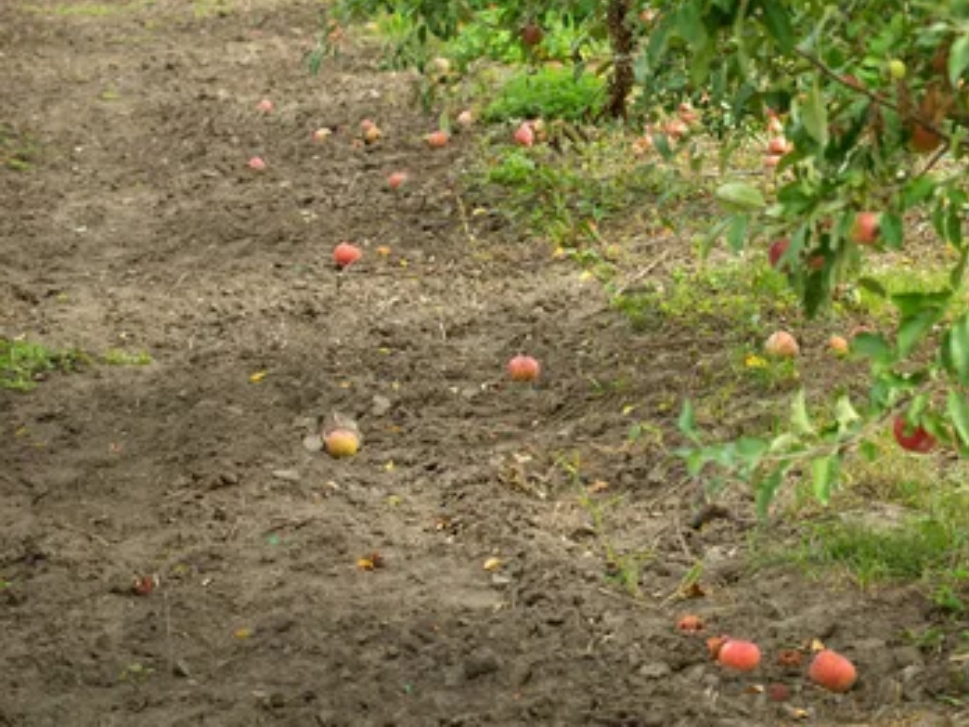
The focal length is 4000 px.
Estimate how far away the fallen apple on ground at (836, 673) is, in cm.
762.5
